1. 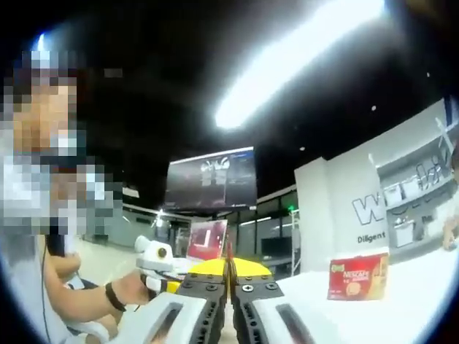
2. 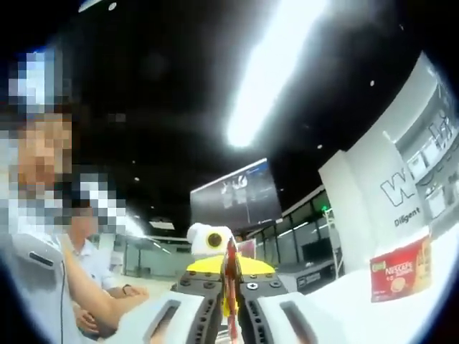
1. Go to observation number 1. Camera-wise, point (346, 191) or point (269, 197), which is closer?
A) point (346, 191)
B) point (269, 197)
A
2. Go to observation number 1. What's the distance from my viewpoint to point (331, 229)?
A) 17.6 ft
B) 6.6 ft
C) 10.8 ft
B
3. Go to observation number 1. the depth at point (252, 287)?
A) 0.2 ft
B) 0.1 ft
A
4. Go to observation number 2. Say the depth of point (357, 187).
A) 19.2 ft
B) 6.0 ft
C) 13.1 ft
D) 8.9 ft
B
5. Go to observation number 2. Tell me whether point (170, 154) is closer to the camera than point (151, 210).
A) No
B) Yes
B
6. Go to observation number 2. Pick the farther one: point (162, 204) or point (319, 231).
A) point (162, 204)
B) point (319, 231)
A
